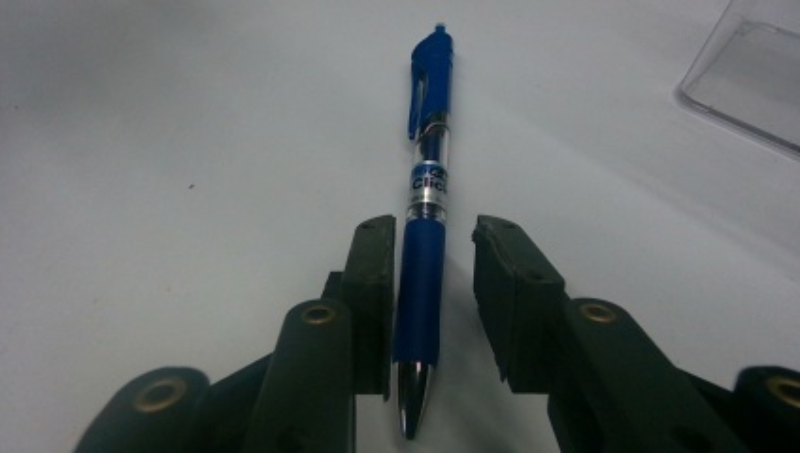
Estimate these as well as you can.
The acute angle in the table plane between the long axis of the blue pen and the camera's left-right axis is 86°.
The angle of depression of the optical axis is 59°.
